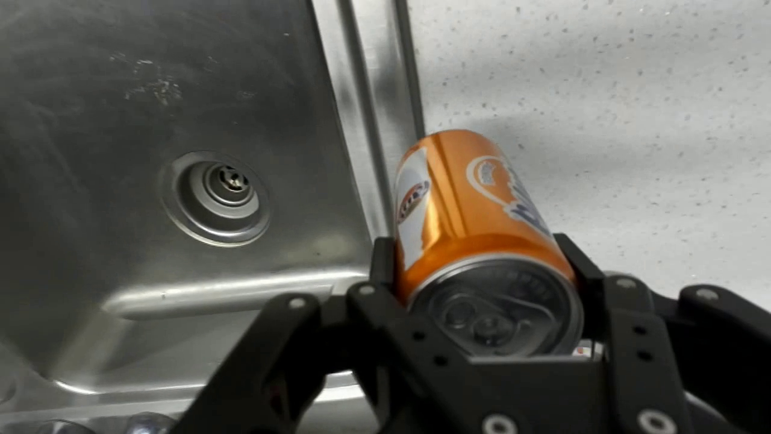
If the robot picked up the round drain at pixel column 212, row 190, would it need to carry it left or right to reach the can at pixel column 485, row 278?
=> Right
Is a gripper opening of 59 mm too small to fit around the round drain at pixel column 212, row 190? (Y/N)
=> Y
i need to know: does the can at pixel column 485, row 278 go farther from the camera or closer to the camera when it's moved to the round drain at pixel column 212, row 190?
=> Farther
Which direction on screen, down or up, brings the can at pixel column 485, row 278 to the round drain at pixel column 212, row 190?
=> Up
